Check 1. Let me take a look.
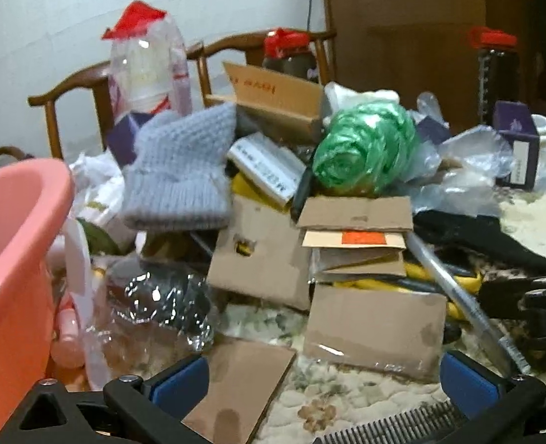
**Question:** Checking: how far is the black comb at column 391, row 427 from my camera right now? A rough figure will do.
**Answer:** roughly 13 centimeters

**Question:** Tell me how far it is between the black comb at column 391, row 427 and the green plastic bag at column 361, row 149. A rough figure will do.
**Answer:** roughly 17 centimeters

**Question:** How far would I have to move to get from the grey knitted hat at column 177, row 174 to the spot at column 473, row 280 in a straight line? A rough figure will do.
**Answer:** roughly 19 centimeters

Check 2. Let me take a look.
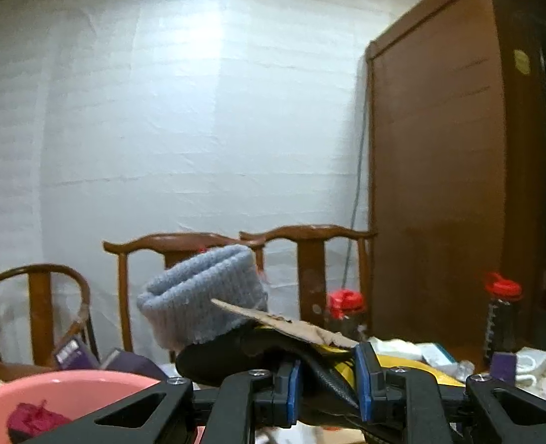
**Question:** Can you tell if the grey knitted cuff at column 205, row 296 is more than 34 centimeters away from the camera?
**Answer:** no

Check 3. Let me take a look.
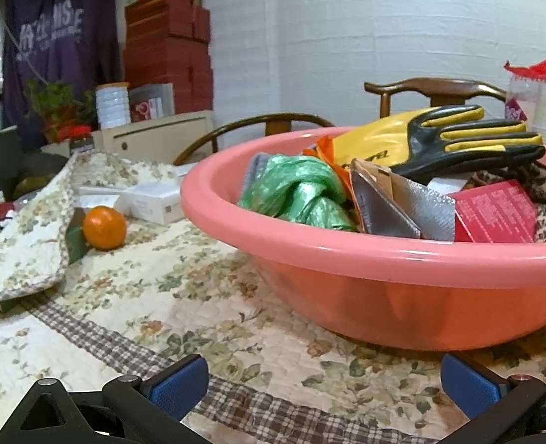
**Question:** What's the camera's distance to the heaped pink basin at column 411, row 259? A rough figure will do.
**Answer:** roughly 11 centimeters

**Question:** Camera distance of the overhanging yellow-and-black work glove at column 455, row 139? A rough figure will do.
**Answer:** roughly 26 centimeters

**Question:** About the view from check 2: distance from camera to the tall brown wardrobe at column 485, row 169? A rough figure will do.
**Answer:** roughly 82 centimeters

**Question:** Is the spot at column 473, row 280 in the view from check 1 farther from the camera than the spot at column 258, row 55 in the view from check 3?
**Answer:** no

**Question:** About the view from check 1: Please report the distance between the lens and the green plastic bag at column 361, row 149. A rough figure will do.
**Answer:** roughly 24 centimeters

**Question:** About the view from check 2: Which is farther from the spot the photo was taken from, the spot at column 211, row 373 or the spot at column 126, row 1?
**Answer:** the spot at column 126, row 1

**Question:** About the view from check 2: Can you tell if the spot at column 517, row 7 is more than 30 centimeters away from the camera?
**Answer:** yes

